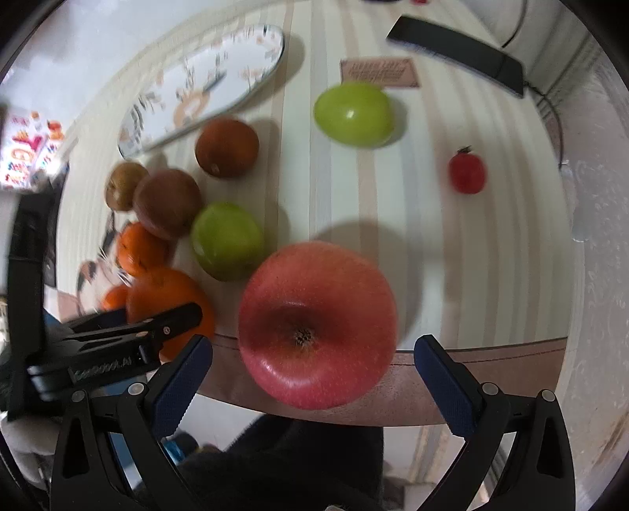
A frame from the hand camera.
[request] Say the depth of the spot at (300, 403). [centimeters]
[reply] Around 12.4 cm.
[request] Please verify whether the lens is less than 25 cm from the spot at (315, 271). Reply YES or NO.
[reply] YES
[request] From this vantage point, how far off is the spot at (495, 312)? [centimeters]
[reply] Roughly 16.6 cm.
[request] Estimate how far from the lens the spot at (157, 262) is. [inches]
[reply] The spot at (157, 262) sits about 8.4 in away.
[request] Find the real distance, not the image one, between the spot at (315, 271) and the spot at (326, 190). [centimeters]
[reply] They're about 10.2 cm apart.
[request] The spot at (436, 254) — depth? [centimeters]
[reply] Estimated at 17.9 cm.
